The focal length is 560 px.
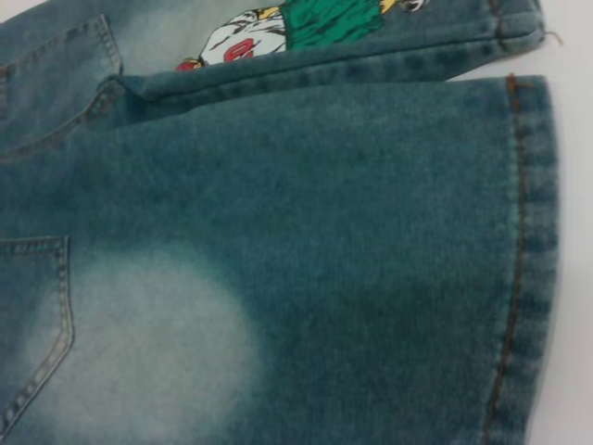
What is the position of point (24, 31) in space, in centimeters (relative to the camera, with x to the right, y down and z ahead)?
(-18.3, -12.7, 37.1)

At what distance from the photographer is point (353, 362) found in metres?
0.188

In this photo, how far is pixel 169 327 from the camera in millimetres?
227

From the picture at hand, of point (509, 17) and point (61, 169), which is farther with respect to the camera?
point (61, 169)

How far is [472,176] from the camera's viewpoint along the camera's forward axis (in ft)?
0.620

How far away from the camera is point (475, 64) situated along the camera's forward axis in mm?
202

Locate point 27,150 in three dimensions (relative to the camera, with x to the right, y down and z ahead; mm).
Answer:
(-146, -39, 300)

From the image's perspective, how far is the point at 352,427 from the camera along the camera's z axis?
0.186 metres

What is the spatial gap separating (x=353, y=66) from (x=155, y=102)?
10.1cm

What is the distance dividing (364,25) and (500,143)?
0.081 meters

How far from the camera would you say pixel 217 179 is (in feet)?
0.777

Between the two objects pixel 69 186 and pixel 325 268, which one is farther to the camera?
pixel 69 186

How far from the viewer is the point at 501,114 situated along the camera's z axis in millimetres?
193

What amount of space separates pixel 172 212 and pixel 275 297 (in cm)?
6.9

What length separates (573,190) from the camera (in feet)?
0.577

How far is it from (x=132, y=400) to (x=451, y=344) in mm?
127

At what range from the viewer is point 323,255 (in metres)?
0.202

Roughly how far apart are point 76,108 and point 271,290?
0.175m

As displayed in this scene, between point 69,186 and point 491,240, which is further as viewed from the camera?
point 69,186

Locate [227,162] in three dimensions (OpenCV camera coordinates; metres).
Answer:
(-0.032, -0.026, 0.236)

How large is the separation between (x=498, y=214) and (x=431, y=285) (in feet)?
0.102
